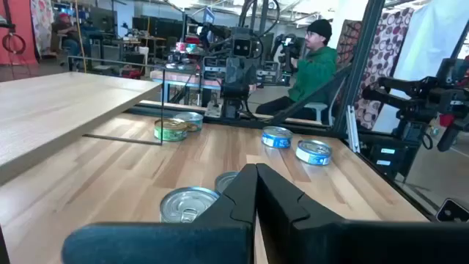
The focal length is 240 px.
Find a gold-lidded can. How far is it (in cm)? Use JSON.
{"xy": [174, 125], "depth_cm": 60.6}
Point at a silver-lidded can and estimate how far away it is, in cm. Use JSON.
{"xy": [313, 149], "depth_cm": 57.5}
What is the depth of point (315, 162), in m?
0.562
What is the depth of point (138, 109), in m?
0.753
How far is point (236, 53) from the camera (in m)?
0.574
